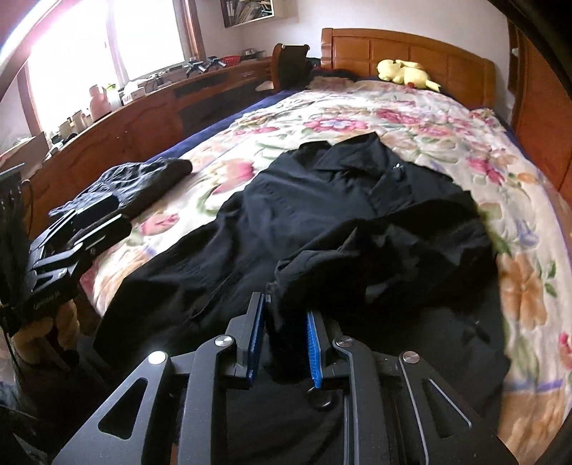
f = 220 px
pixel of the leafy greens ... can't see any leafy greens
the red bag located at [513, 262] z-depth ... not visible
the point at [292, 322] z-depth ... 11 centimetres
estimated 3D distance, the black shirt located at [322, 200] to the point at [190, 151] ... 50 centimetres
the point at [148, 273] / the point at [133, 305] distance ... 4 centimetres
